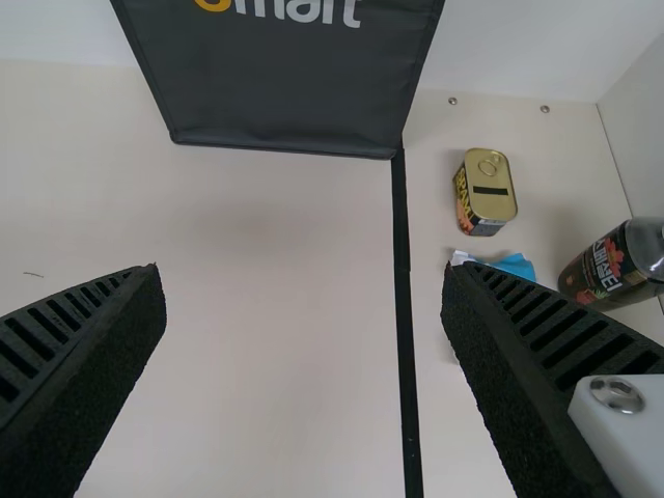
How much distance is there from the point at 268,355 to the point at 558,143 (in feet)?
1.609

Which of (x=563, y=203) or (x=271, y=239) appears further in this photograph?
(x=563, y=203)

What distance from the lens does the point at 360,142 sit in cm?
51.8

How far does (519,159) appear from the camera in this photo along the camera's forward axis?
1.823 ft

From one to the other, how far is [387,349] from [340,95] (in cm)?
28.1

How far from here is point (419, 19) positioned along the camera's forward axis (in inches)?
14.55

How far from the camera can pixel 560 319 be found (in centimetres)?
8.2

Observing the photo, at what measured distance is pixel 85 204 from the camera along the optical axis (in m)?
0.481

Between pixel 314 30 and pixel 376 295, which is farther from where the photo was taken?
pixel 376 295

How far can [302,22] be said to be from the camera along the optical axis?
37.5cm

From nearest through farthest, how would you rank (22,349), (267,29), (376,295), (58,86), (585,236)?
1. (22,349)
2. (267,29)
3. (376,295)
4. (585,236)
5. (58,86)

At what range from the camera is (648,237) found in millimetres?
366

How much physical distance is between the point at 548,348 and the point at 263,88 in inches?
17.01

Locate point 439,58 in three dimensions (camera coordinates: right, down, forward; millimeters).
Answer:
(146, -260, 556)

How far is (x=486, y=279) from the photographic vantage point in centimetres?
10.4

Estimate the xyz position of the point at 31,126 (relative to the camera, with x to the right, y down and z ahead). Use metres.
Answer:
(-0.391, -0.159, 0.524)

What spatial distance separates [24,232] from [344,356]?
39.0 centimetres
